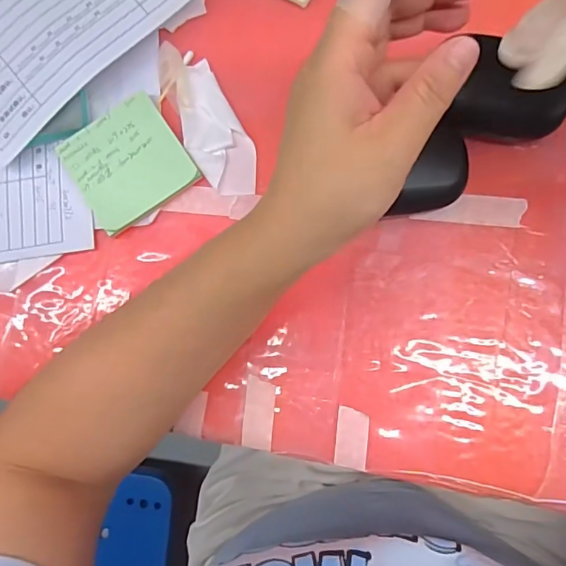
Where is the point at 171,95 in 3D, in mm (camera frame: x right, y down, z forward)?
(-81, -135, 350)

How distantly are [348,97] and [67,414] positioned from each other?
21.4 cm

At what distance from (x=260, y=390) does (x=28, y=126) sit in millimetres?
245

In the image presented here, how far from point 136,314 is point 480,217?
8.81 inches

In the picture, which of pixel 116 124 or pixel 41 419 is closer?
pixel 41 419

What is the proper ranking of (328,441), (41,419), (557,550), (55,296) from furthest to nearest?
1. (557,550)
2. (55,296)
3. (328,441)
4. (41,419)

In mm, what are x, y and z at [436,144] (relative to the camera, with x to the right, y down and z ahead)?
(92, -83, 297)

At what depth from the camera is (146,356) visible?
0.834ft

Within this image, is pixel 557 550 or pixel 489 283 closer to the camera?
pixel 489 283

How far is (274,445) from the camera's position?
0.32 m

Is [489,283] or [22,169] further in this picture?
[22,169]

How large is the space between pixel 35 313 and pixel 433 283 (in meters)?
0.28

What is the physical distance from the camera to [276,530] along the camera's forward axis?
436 mm

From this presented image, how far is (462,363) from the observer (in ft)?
1.03

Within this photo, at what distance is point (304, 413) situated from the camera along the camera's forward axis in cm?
31.8

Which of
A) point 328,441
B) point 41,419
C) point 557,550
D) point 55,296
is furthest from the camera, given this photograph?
point 557,550

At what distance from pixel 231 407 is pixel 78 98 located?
241mm

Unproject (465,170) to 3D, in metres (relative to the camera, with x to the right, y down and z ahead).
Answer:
(0.111, -0.069, 0.303)

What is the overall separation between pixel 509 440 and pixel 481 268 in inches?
4.18

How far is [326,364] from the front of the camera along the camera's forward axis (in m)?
0.32

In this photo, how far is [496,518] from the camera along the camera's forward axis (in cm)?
44.4

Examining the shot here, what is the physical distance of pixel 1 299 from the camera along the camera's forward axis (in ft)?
1.13

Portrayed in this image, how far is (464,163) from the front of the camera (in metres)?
0.30
